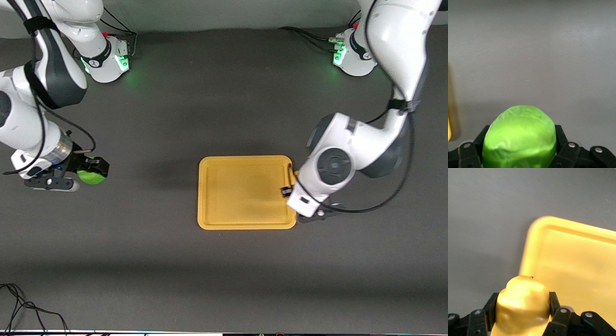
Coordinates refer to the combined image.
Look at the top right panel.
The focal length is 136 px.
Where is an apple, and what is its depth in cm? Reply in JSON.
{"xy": [519, 138], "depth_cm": 10.6}
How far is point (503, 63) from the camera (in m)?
0.387
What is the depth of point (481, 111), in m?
0.411
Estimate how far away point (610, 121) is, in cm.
39.0
